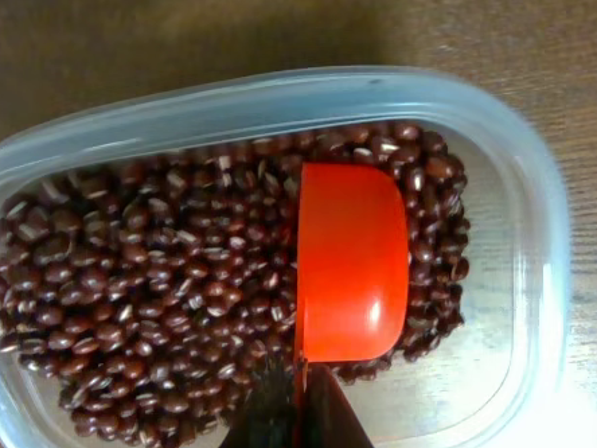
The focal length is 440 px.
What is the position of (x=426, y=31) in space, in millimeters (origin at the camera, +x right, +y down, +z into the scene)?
(46, -69, 155)

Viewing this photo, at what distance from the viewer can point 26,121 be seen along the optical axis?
17.1 centimetres

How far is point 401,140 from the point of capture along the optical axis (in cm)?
12.8

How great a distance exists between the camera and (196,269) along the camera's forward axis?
12.5 centimetres

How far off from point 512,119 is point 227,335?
0.325 ft

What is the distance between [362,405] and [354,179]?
138 millimetres

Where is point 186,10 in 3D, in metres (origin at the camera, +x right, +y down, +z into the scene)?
(-0.040, -0.077, 0.156)

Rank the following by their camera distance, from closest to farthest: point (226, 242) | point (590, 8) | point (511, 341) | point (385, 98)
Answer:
point (385, 98) < point (226, 242) < point (590, 8) < point (511, 341)

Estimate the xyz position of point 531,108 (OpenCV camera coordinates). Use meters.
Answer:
(0.088, -0.044, 0.162)

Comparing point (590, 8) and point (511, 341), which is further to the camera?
point (511, 341)

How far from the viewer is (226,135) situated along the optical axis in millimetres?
105

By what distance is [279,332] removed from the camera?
0.14 meters

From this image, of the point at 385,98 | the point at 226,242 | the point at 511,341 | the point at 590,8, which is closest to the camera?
the point at 385,98

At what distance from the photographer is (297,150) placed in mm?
125

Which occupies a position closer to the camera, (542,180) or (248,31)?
(542,180)

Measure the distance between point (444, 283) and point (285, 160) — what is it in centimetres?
6.8

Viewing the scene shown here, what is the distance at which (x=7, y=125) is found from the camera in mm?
172

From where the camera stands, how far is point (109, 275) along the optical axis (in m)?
0.12

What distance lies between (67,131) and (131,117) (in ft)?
0.05

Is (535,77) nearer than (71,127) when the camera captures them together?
No

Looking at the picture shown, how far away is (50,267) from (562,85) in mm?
181

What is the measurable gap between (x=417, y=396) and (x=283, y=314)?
0.11 m

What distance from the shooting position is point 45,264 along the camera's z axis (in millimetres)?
117
